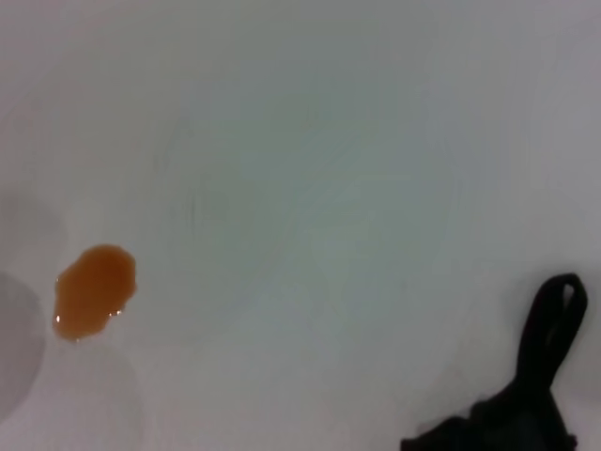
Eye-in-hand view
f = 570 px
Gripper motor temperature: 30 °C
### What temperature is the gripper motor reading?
The gripper motor is reading 30 °C.

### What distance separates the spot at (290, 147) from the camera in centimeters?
I'd say 27.7 centimetres.

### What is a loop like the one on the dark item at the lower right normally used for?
Hanging it up or holding it

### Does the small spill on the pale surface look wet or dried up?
It looks wet and shiny.

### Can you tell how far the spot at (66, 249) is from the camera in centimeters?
I'd estimate 27.7 centimetres.

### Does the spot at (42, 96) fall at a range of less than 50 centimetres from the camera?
yes

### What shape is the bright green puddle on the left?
The puddle is orange-brown, not green; it's a rough oval.

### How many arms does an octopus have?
Eight arms

